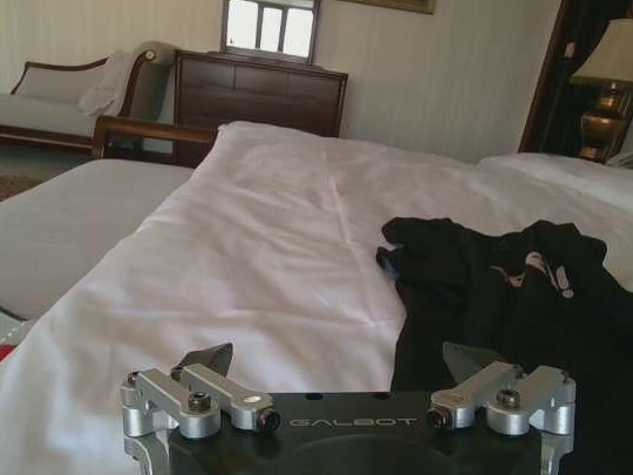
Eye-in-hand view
- For the T-shirt @ x=523, y=299 and the spot at x=545, y=89, which is farther from the camera?
- That's the spot at x=545, y=89.
- The spot at x=478, y=15 — depth? I need it in cm.
- That's 352 centimeters.
- Can you tell me whether the spot at x=315, y=103 or the spot at x=606, y=55 is closer to the camera?
- Should be the spot at x=606, y=55.
- So is the spot at x=630, y=454 further from the camera than 20 centimeters, would you say? Reply YES or NO.
- YES
